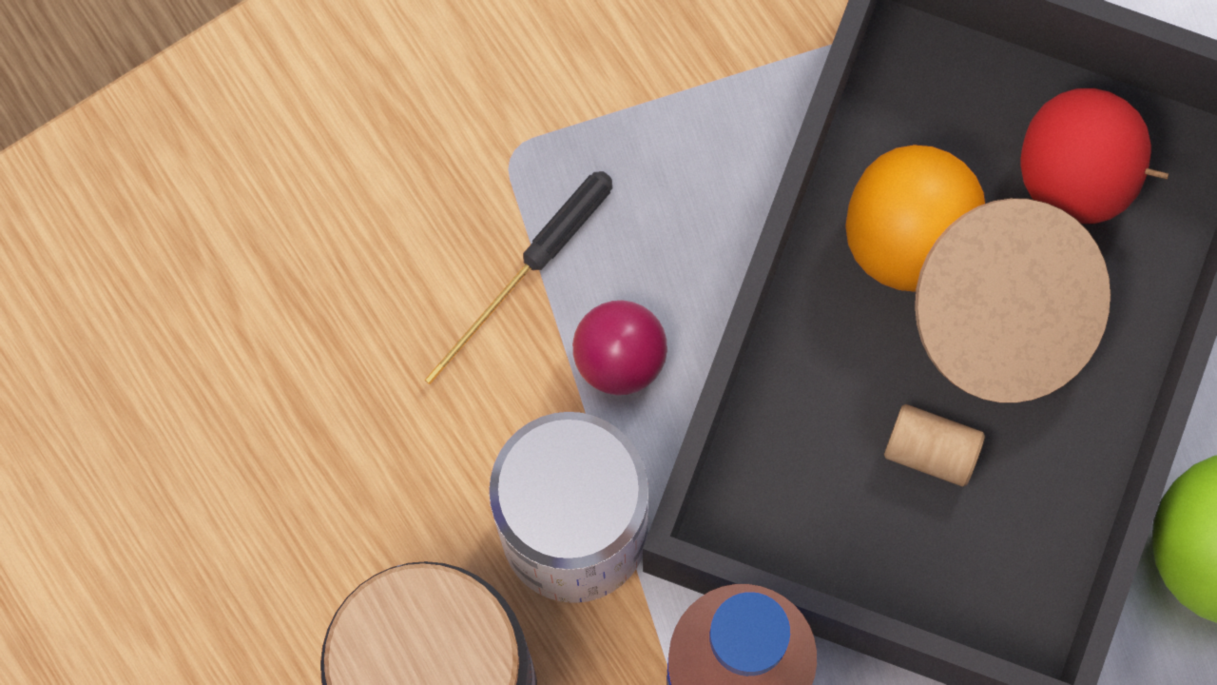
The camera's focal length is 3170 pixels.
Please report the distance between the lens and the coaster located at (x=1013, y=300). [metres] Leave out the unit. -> 1.40
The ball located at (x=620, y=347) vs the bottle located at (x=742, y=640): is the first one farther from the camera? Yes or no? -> yes
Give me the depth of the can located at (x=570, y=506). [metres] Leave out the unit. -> 1.31
